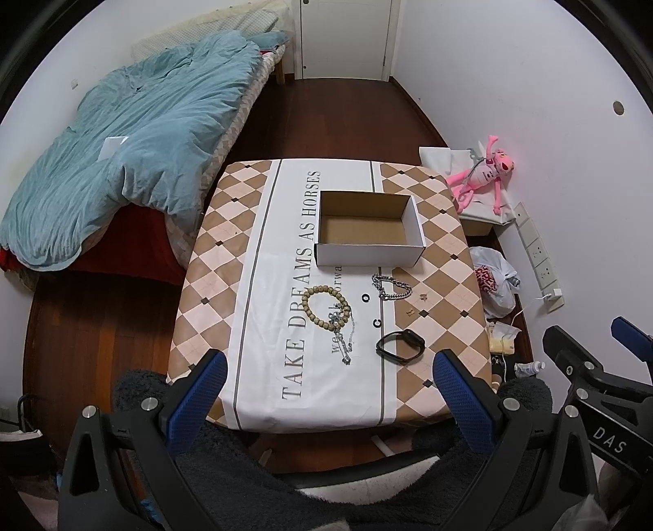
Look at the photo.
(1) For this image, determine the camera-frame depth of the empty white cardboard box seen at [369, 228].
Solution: 19.1 inches
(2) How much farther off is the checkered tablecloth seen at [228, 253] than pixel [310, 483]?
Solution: 5.9 inches
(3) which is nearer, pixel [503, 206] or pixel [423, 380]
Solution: pixel [423, 380]
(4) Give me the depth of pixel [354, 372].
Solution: 14.4 inches
